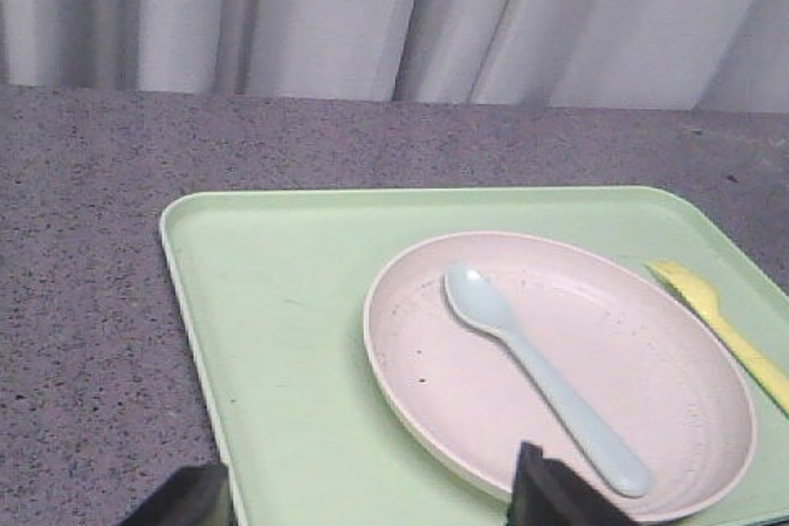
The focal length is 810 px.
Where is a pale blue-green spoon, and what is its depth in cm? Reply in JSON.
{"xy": [543, 379], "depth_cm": 41.2}
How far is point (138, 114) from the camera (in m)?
0.542
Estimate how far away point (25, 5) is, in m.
0.518
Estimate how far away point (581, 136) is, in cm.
66.7
